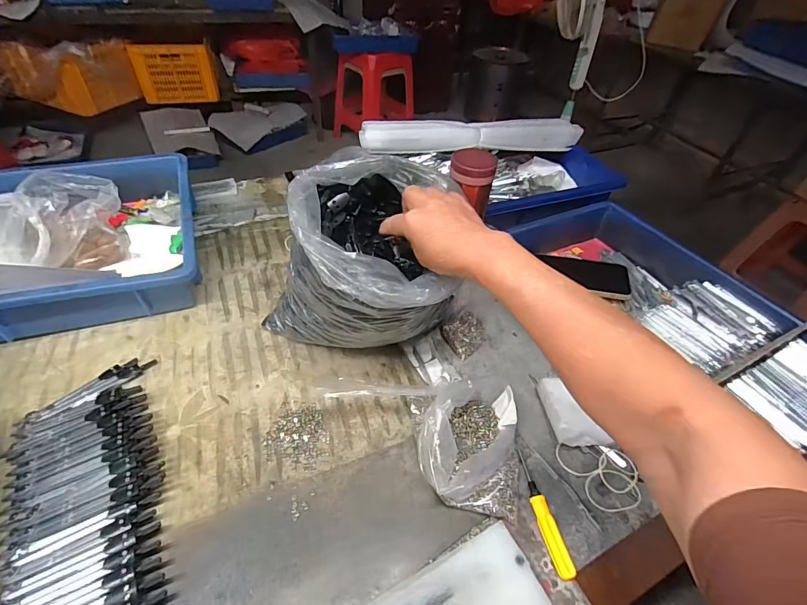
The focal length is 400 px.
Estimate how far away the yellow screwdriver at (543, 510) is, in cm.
39.2
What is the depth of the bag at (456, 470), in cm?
41.8
